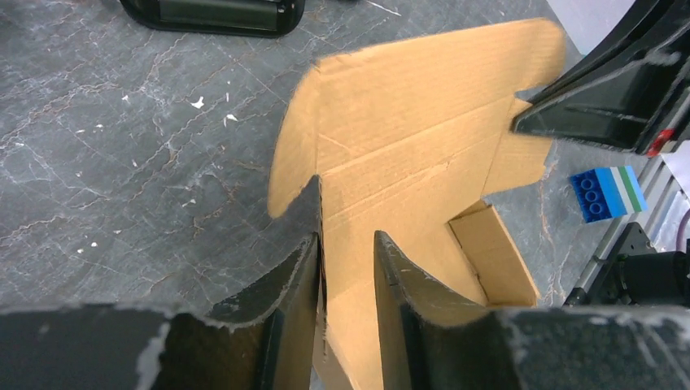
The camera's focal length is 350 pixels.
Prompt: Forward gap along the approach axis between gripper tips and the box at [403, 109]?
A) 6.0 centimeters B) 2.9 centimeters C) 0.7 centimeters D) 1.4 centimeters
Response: A) 6.0 centimeters

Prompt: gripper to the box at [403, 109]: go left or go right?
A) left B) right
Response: B) right

